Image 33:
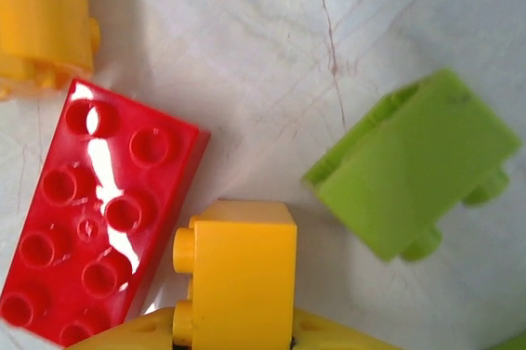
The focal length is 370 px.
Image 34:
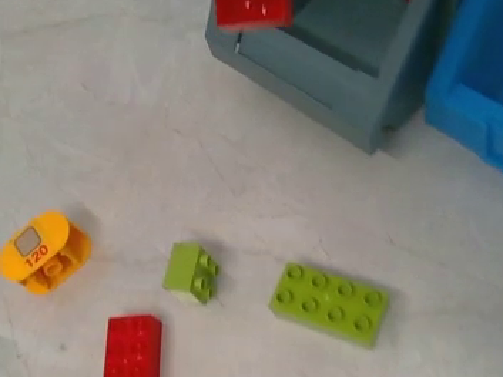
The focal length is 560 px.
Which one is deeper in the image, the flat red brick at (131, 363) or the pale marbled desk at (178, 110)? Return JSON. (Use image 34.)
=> {"estimate": "pale marbled desk"}
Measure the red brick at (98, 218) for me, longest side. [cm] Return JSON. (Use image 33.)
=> {"estimate_cm": 6.3}
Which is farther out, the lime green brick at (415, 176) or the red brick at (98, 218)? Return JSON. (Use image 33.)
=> {"estimate": "red brick"}
